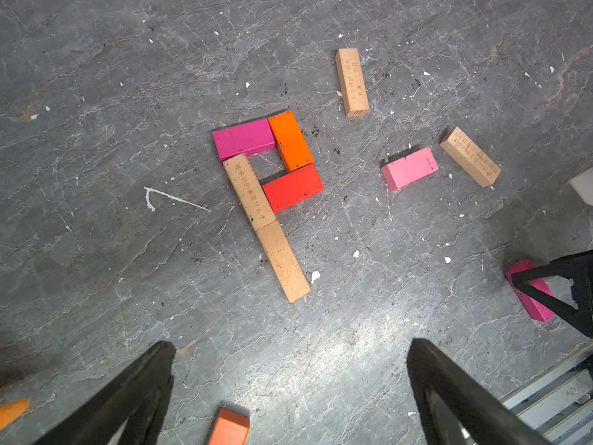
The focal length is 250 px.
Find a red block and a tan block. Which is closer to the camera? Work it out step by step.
Red block: at (297, 186), depth ≈ 26.6 cm
Tan block: at (467, 154), depth ≈ 30.6 cm
Compare the depths: 26.6 < 30.6
Closer to the camera: red block
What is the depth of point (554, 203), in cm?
33.2
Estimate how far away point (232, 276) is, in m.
0.26
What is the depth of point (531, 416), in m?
0.28
